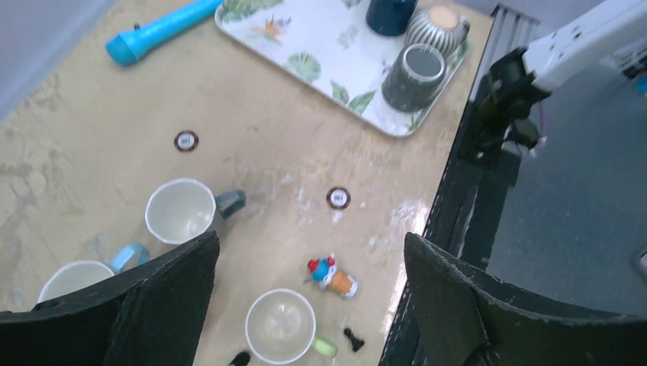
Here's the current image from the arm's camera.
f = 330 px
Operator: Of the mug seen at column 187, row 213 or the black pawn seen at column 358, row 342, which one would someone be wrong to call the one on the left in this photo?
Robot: The black pawn.
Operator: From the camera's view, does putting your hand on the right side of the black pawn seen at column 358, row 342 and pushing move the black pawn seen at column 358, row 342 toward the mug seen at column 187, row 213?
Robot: Yes.
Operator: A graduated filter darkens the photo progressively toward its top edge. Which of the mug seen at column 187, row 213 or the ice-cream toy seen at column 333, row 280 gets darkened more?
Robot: The mug.
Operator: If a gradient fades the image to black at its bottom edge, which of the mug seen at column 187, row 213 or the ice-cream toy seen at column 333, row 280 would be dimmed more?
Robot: The ice-cream toy.
